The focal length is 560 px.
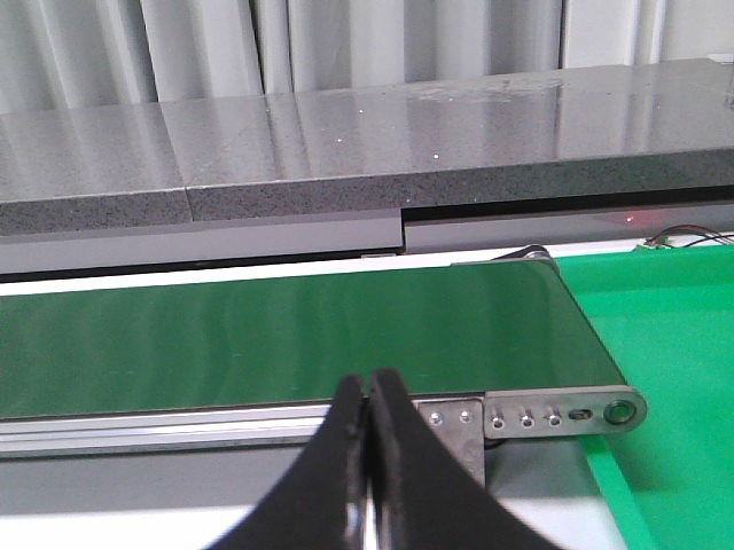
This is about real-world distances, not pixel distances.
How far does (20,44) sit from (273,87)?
1.759 feet

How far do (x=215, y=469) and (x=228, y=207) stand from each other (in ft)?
0.99

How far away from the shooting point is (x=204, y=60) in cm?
118.4

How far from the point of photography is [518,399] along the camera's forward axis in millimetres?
292

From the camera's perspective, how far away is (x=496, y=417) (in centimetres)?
29.4

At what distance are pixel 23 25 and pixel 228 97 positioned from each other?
459 mm

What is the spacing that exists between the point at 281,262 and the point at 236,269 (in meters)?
0.05

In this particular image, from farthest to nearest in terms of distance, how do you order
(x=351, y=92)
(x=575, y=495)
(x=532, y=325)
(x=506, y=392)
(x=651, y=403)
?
1. (x=351, y=92)
2. (x=651, y=403)
3. (x=532, y=325)
4. (x=575, y=495)
5. (x=506, y=392)

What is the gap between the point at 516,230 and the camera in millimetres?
612

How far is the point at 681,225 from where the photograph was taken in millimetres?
599

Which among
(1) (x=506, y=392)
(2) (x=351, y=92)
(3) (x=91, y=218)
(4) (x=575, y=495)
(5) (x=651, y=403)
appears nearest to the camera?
(1) (x=506, y=392)

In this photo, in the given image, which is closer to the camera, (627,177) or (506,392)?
(506,392)

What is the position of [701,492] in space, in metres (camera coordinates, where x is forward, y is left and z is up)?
(0.310, -0.184, -0.126)

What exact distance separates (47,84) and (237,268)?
0.89 meters

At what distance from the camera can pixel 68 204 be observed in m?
0.60

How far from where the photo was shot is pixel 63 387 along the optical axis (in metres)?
0.33

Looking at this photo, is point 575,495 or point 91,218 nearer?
point 575,495

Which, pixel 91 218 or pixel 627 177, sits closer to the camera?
pixel 627 177

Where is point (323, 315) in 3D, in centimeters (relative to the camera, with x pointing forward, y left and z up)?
(38.0, 2.7, -3.6)

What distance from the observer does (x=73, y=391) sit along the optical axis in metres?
0.33

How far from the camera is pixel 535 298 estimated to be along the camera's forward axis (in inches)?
14.85

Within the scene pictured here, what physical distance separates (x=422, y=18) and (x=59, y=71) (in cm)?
75.7

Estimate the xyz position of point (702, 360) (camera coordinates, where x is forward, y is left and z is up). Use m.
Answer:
(0.410, -0.244, -0.071)
